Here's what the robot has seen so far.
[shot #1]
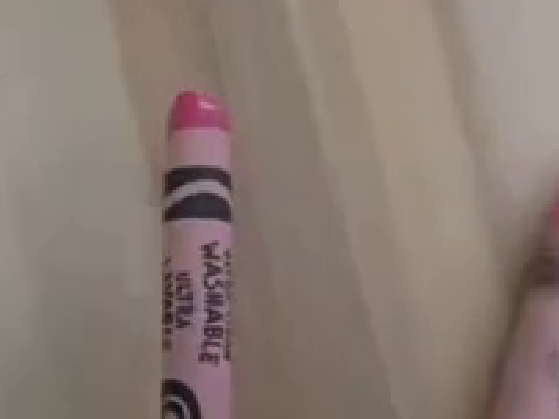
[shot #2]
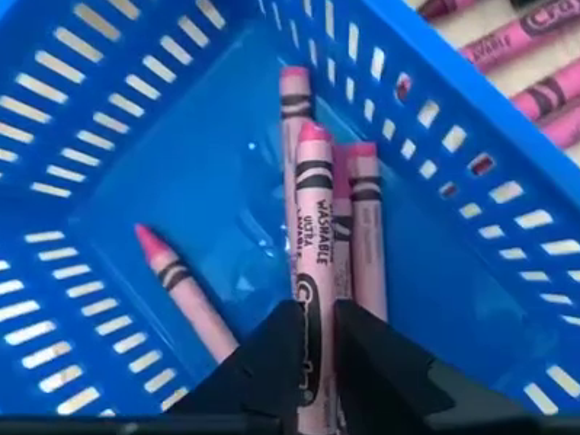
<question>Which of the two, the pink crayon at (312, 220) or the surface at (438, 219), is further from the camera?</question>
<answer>The surface at (438, 219)</answer>
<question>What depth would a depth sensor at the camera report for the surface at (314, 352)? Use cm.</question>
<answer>Approximately 9.7 cm</answer>
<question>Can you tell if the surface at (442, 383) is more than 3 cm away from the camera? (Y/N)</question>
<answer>Y</answer>
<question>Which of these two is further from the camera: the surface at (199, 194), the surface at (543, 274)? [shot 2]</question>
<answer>The surface at (199, 194)</answer>
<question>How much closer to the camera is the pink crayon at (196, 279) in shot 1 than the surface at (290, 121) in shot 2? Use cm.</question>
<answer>2.7 cm</answer>
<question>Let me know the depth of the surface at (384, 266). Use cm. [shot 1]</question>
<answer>Approximately 13.5 cm</answer>
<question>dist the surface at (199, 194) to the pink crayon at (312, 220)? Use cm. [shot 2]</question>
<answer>Approximately 5.2 cm</answer>
